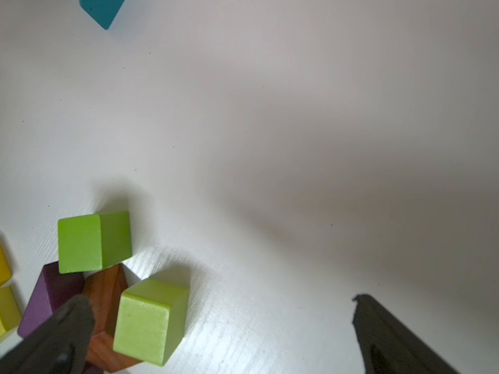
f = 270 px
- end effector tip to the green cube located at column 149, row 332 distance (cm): 7
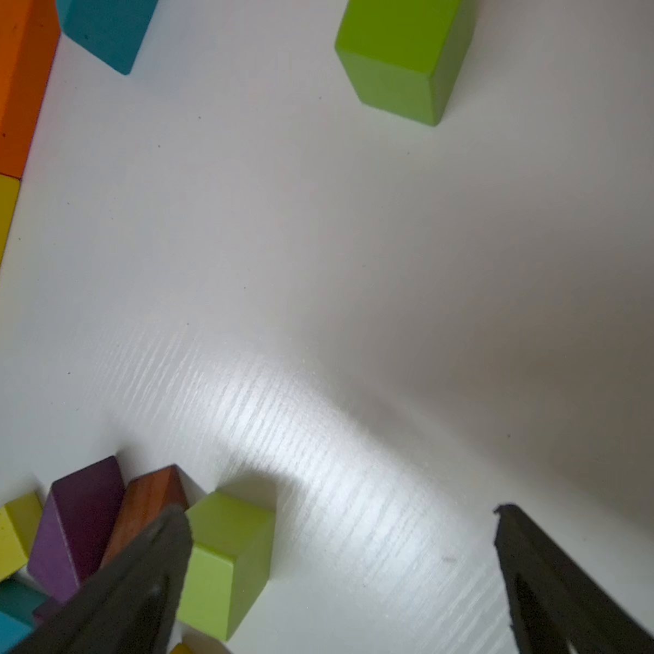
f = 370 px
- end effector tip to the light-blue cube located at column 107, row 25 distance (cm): 19
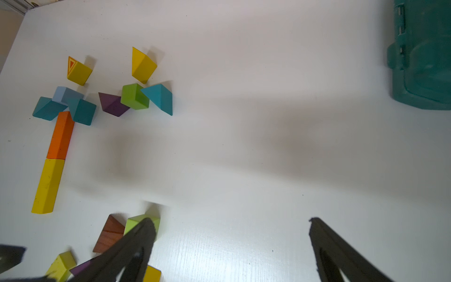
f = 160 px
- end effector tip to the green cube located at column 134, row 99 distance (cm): 25
